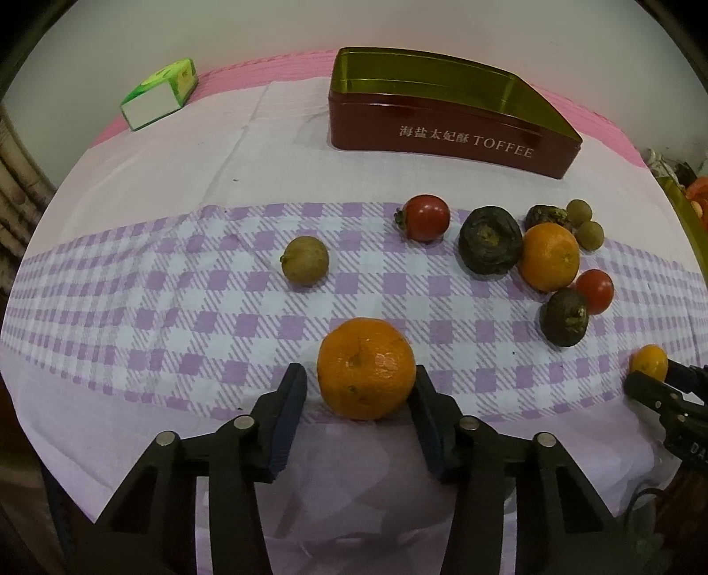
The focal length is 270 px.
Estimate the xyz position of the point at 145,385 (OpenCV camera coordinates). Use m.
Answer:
(-0.122, 0.050, 0.118)

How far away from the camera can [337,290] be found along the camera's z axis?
0.145 m

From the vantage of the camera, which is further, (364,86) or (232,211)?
(364,86)

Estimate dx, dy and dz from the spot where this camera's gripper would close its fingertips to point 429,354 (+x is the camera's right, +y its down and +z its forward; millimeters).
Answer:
(37, -7, 0)

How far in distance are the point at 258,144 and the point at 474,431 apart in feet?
0.827

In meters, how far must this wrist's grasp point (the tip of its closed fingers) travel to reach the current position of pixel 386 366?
0.037

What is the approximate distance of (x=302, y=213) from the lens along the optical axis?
6.55 inches

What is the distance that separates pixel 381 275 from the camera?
148mm

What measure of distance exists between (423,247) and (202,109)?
34.1 centimetres

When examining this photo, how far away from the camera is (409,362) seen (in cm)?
10.2

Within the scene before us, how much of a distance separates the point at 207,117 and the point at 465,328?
34.8cm

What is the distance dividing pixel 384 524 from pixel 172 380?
5.08 inches

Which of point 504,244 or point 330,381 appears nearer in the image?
point 330,381

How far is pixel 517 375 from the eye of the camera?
12.5 centimetres

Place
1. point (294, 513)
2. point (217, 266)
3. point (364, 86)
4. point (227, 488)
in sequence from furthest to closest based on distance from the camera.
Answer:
1. point (364, 86)
2. point (217, 266)
3. point (294, 513)
4. point (227, 488)

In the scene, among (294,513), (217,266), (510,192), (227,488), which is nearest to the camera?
(227,488)

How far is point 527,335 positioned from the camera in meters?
0.134

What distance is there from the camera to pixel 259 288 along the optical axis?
145 mm

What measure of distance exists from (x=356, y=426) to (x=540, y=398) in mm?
103

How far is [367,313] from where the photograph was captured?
0.458ft

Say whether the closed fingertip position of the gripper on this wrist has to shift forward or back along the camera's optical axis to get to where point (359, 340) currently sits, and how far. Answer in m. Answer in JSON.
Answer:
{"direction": "back", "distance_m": 0.029}

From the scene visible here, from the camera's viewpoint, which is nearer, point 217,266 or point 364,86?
point 217,266

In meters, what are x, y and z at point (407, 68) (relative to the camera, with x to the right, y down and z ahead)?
(0.066, -0.290, 0.248)

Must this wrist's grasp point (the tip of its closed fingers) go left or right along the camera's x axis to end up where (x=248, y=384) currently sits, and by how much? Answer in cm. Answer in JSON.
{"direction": "left", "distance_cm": 5.2}

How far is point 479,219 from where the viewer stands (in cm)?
14.0

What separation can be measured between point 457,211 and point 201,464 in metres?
0.192

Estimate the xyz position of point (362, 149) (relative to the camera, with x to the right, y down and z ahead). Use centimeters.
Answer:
(0.6, -12.0, 19.5)
